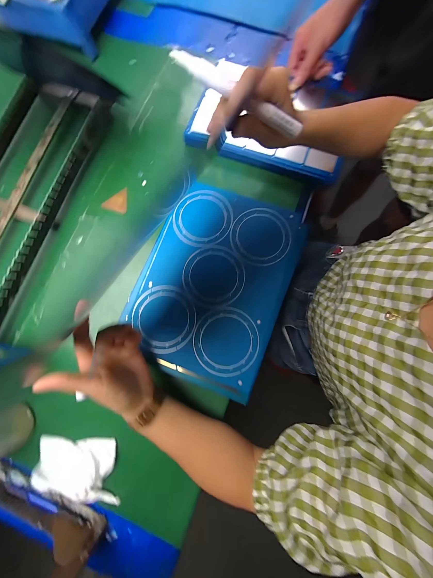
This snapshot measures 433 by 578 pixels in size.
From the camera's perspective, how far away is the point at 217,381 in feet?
0.977

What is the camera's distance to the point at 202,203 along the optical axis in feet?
1.100

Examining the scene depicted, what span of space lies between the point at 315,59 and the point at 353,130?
0.252 meters

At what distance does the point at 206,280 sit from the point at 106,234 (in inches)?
8.47

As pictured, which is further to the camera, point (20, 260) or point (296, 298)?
point (296, 298)

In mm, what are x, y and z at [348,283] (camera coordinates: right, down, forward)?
(176, -7, 265)

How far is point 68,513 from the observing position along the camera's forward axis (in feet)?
0.967

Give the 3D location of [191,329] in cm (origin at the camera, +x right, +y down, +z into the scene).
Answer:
(-3.9, 6.4, 31.2)

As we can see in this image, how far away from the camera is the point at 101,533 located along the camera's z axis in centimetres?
28.9

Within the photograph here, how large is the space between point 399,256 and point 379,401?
155mm

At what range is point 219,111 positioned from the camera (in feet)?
0.639

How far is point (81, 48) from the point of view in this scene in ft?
1.368

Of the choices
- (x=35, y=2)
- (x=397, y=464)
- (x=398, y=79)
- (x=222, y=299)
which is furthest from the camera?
(x=398, y=79)

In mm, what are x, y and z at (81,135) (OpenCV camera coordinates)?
(-241, -274, 354)

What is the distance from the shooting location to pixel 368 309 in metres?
0.230

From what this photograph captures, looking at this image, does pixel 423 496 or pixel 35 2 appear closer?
pixel 423 496

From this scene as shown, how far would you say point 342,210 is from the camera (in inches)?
37.96

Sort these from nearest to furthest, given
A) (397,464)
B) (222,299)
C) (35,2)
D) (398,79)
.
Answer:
(397,464) → (222,299) → (35,2) → (398,79)

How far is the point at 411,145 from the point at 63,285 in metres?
0.550

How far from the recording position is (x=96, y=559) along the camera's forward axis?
1.008ft

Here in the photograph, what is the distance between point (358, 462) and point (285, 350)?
0.905ft

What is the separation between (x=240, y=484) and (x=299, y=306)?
307 millimetres

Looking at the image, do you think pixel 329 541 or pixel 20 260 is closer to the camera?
pixel 329 541
